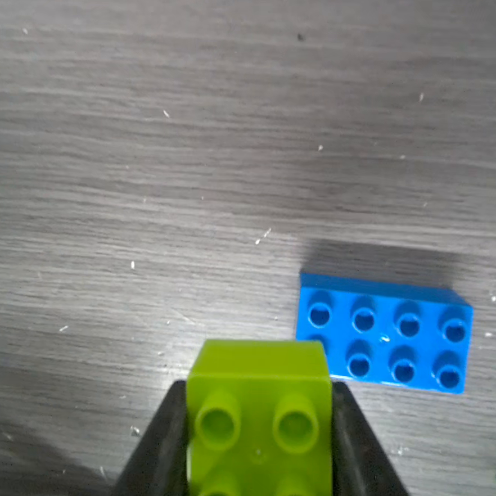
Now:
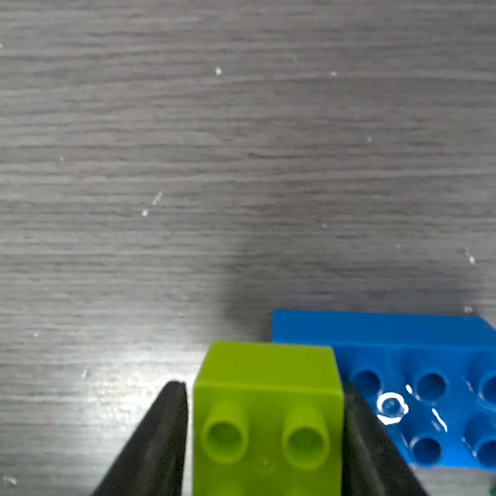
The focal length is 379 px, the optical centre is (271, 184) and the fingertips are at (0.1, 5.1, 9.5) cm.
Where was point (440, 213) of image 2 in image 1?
[472, 262]
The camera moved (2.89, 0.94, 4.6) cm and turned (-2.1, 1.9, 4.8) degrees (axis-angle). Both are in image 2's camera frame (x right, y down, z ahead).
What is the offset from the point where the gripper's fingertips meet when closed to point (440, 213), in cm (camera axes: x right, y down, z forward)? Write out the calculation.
Same point in image 1: (472, 262)
Lens distortion: small
With the camera's turn undone = (472, 262) rotated by (2.1, -1.9, -4.8) degrees = (460, 230)
Disparity in x = 460 - 440 = 20 px
Pixels from centre = 460 - 271 = 189 px
Depth = (focal length · move right - pixels from centre · move ahead) / disparity = (379 · 2.89 - 189 · 4.6) / 20 = (1095.31 - 869.4) / 20 = 225.91 / 20 = 11.3 cm
Right of the camera = (x - centre x) · depth / focal length = (440 - 271) · 11.3 / 379 = 5.0 cm
Down from the camera = (y - centre y) · depth / focal length = (213 - 184) · 11.3 / 379 = 0.9 cm
From the fingertips = (right, down, depth) - fingertips = (5.0, 0.9, 11.3) - (0.1, 5.1, 9.5) = (4.9, -4.2, 1.8) cm
Between the fingers? no
